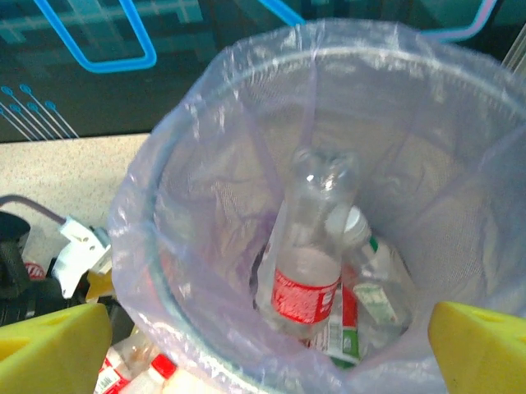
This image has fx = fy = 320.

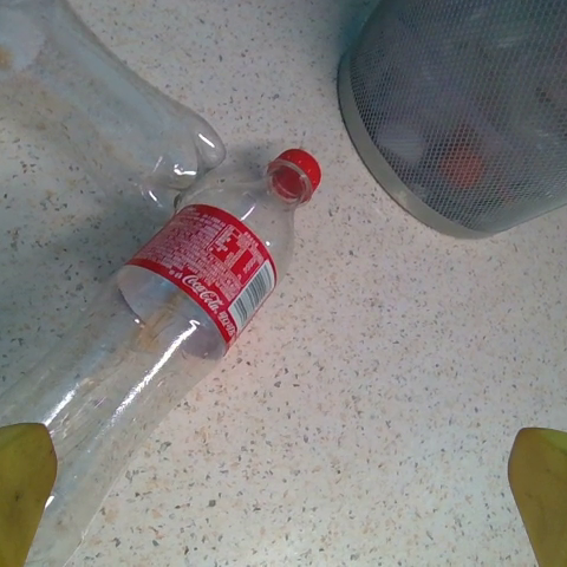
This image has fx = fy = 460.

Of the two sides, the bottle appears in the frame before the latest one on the right.
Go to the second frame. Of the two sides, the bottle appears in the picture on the left.
